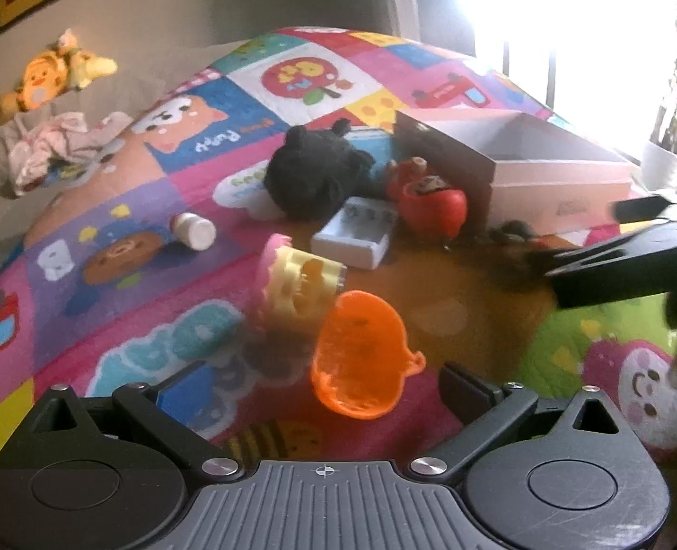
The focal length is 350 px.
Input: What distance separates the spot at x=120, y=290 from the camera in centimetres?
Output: 23.7 cm
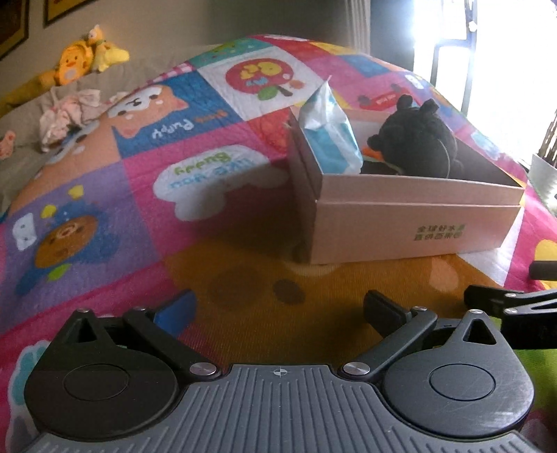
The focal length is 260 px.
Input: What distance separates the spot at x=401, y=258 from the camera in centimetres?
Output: 18.3 cm
